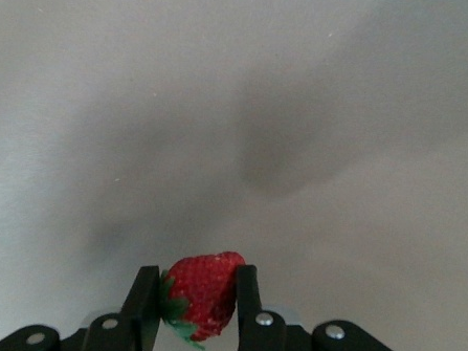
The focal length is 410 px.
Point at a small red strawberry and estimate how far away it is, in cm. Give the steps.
Position in the image: (202, 297)
Edge pixels: (187, 340), (205, 254)
Apparent size = √((205 − 187)² + (340 − 254)²) = 88 px
Real size ≈ 3.1 cm
Distance from the camera = focal length × real size / apparent size = 410 × 3.1 / 88 = 14.4 cm
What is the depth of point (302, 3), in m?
0.195
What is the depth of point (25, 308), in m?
0.267
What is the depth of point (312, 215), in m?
0.231
